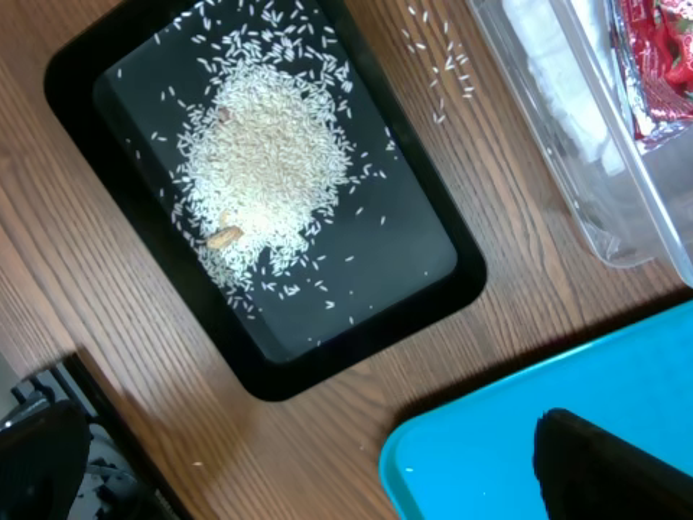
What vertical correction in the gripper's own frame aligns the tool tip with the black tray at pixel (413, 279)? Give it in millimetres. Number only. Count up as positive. -92
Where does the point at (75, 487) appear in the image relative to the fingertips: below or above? below
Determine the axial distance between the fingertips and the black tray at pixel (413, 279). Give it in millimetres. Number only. 235
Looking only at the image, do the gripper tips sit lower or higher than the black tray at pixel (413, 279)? lower
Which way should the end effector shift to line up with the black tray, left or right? right
